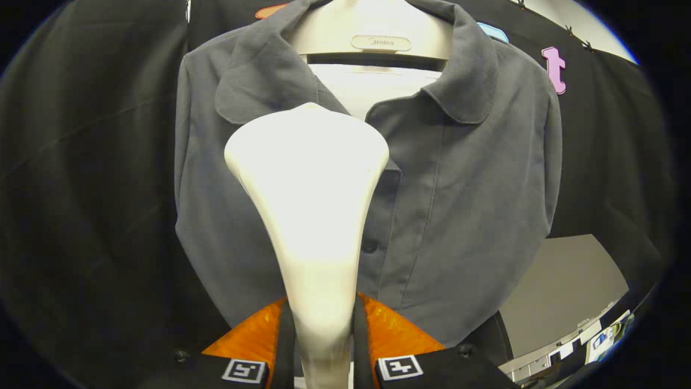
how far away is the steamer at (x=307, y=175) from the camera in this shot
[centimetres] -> 12.8 cm
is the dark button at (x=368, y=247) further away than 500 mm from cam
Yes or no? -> No
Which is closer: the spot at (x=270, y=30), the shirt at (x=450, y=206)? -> The spot at (x=270, y=30)
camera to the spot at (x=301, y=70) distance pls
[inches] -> 6.6 in
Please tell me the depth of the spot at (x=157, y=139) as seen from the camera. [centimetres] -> 63.5 cm
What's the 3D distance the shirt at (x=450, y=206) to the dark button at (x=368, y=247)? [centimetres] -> 9.9 cm
